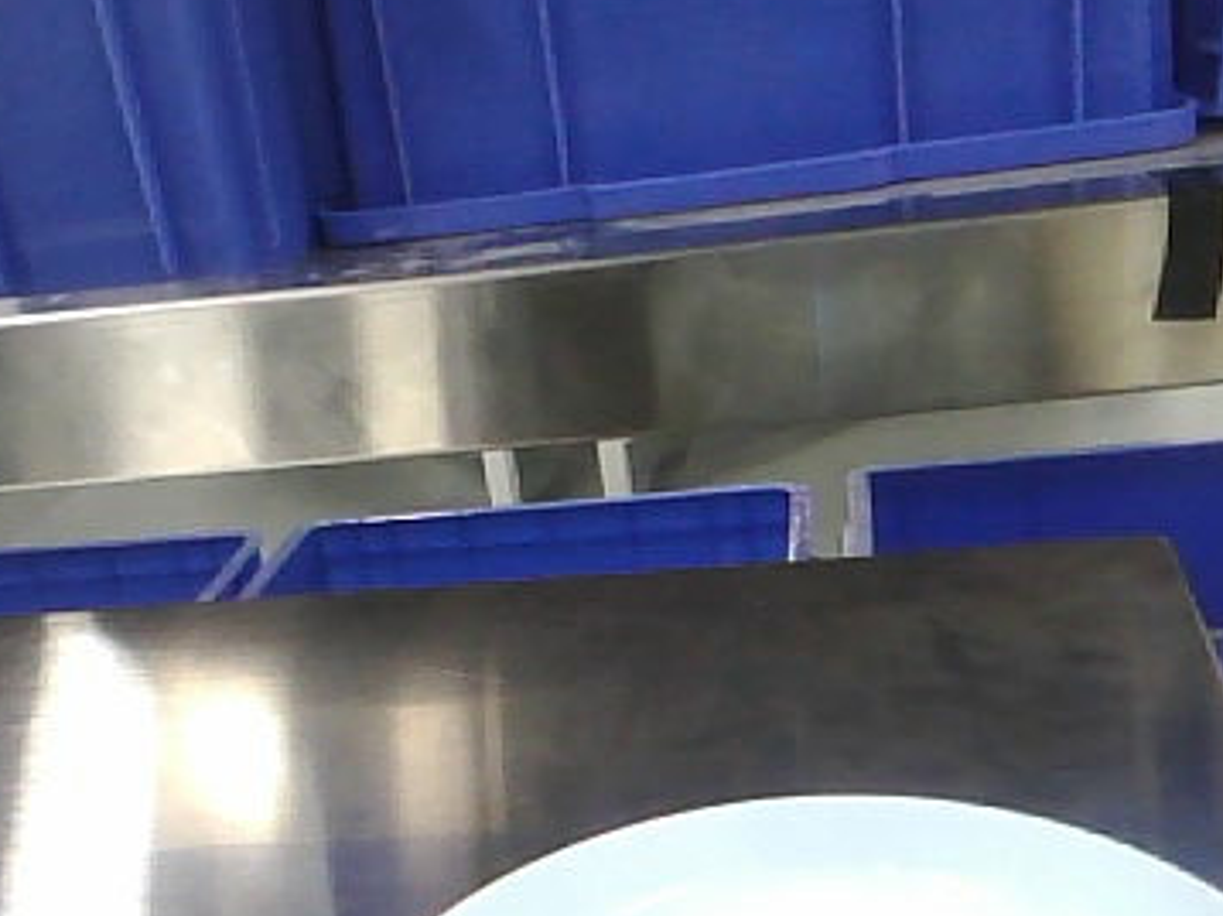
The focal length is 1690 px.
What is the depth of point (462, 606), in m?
0.566
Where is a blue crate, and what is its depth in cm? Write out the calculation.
Position in the image: (572, 52)
Opposite edges: (336, 66), (1166, 32)
Span in pixels = sqrt((1166 - 336)**2 + (66 - 32)**2) = 831 px
Physical span ~ 32.8 cm
Distance = focal length * physical span / span in pixels = 1690 * 32.8 / 831 = 66.7 cm
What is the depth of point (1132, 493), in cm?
118.6
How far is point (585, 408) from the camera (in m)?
0.550
